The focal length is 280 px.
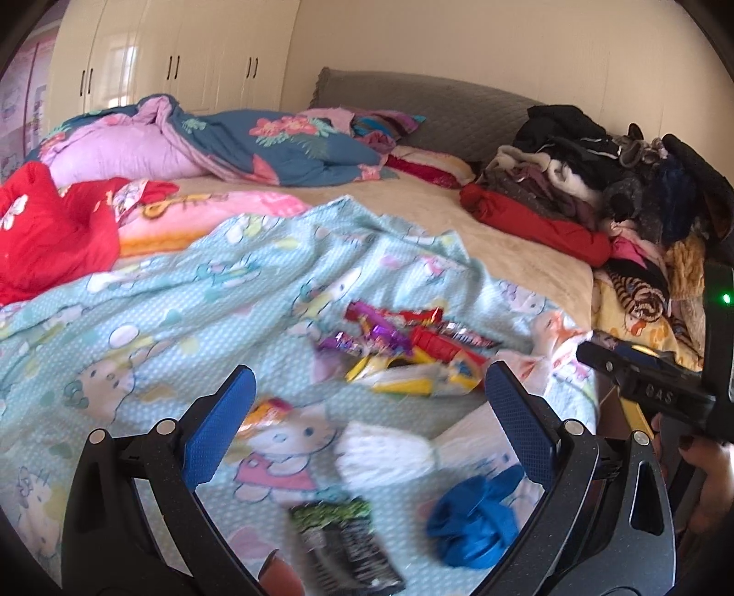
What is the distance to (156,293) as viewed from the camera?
253 millimetres

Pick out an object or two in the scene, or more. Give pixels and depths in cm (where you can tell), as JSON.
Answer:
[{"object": "white crumpled tissue", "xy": [385, 454], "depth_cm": 15.9}, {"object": "red cloth", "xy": [50, 229]}, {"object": "light blue cartoon-cat blanket", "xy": [151, 311], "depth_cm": 23.4}, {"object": "black-green wrapper", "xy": [344, 545]}]

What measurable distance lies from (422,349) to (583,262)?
0.79 metres

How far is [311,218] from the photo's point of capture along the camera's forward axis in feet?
1.60

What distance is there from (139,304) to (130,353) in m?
0.07

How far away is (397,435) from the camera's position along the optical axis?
17.1 cm

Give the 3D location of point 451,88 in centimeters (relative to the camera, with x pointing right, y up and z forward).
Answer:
(49.5, 118.7, 127.7)

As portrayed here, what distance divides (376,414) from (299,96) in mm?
2878

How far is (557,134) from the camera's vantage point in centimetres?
79.9

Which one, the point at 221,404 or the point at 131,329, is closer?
the point at 221,404

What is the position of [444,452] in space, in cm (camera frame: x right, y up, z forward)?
(5.4, -11.2, 16.9)

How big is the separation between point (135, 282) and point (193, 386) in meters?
0.17

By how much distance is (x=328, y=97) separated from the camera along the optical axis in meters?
1.74

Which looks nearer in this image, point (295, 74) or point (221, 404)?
point (221, 404)

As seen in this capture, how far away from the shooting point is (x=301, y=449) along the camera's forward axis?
17.3 centimetres

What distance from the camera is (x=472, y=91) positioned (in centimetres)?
123.1

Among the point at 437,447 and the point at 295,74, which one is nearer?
the point at 437,447

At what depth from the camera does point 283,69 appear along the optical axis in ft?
7.03
